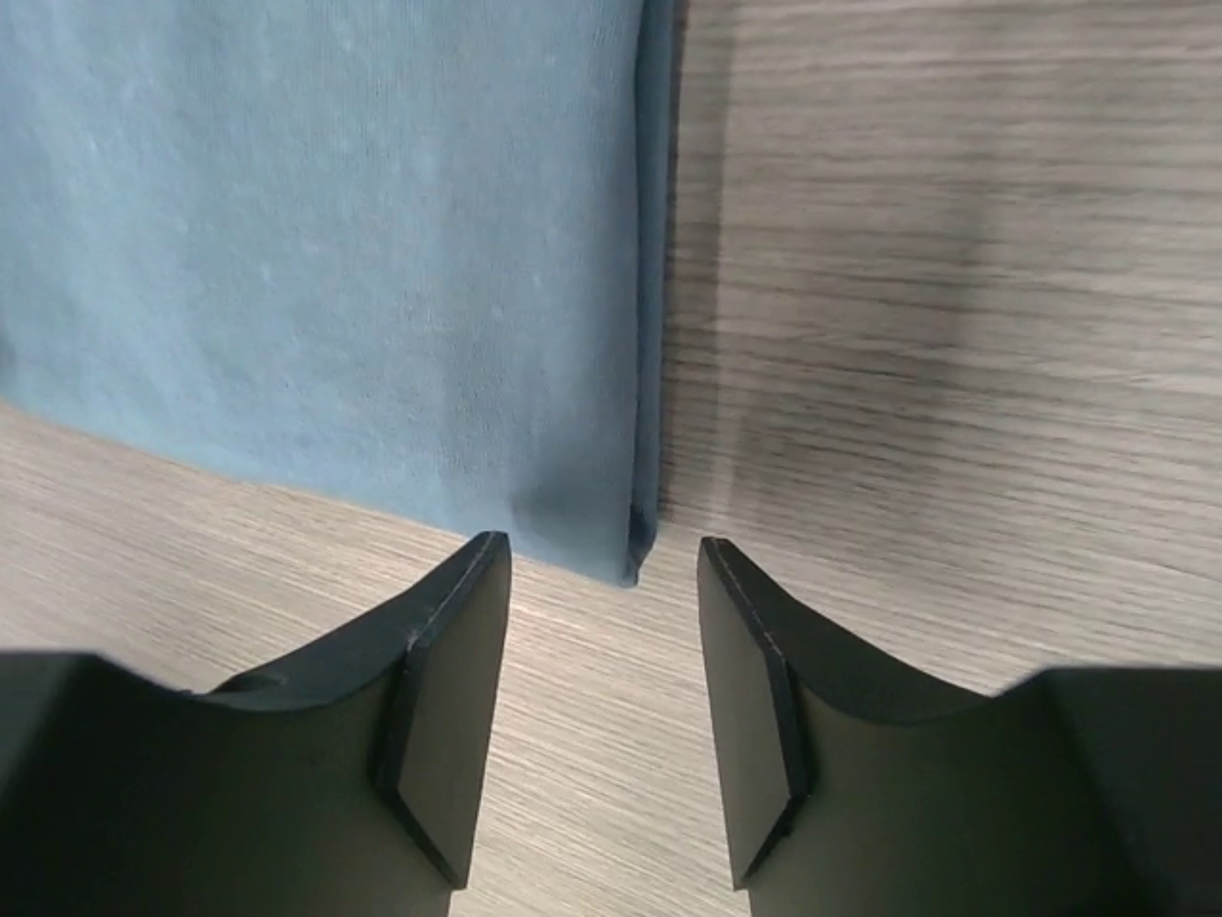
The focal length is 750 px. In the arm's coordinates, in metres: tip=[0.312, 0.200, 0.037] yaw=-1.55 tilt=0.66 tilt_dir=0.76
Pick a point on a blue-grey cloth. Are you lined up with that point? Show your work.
Blue-grey cloth: at (333, 247)
Going straight down, the gripper lands at: (628, 521)
Offset right in the image ≈ -0.075 m
Offset up in the image ≈ 0.052 m
Image right, in the arm's axes = (cos(yaw), sin(yaw)) = (cos(-1.55), sin(-1.55)) = (0.021, -1.000)
Image up, in the arm's axes = (-sin(yaw), cos(yaw)) = (1.000, 0.021)
Move = offset right · image right + offset up · image up = -0.075 · (0.021, -1.000) + 0.052 · (1.000, 0.021) = (0.050, 0.076) m
Target = tip + move = (0.312, 0.200) + (0.050, 0.076) = (0.362, 0.276) m
Length of the move = √(0.050² + 0.076²) = 0.091 m
Lined up (within 0.02 m)? 0.091 ≥ 0.02, so no
